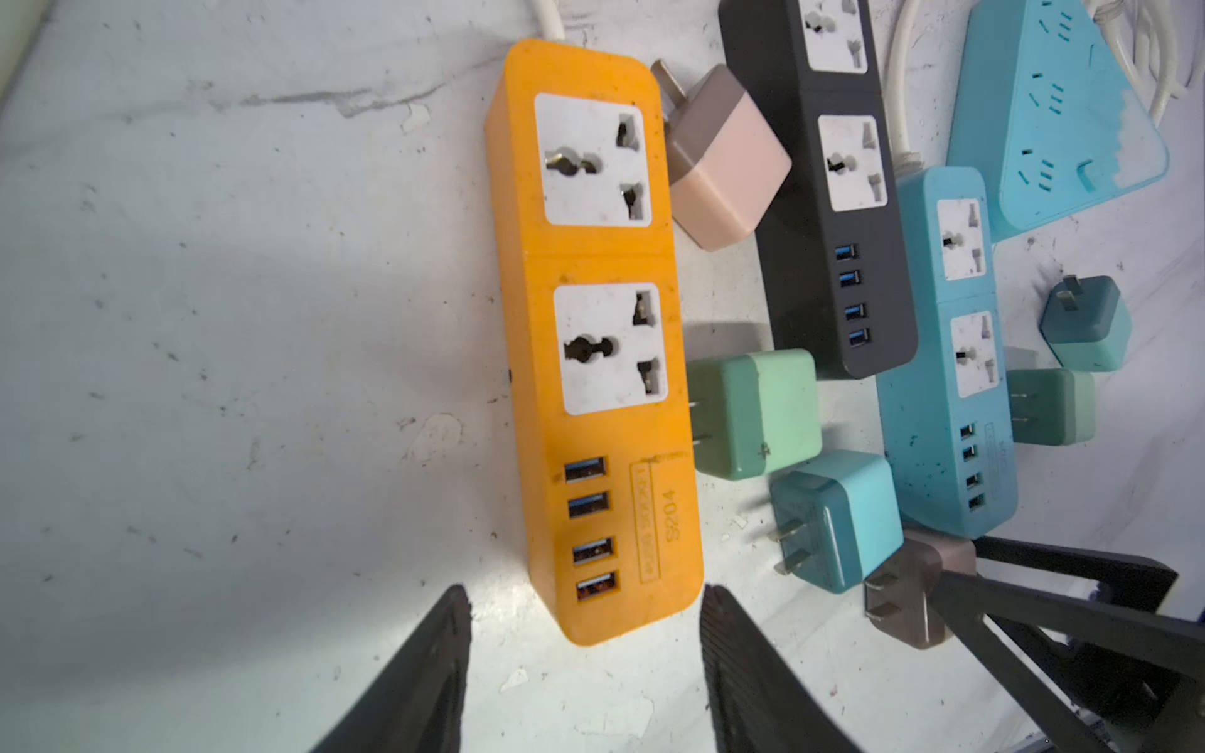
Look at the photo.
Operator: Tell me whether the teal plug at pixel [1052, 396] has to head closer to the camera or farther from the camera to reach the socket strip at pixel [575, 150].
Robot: closer
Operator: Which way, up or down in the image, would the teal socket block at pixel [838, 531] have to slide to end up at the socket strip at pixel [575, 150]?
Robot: up
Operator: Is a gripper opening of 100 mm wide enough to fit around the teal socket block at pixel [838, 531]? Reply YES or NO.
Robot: YES
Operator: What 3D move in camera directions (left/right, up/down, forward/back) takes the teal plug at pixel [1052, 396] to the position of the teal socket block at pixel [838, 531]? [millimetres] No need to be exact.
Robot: left 166 / down 45 / back 77
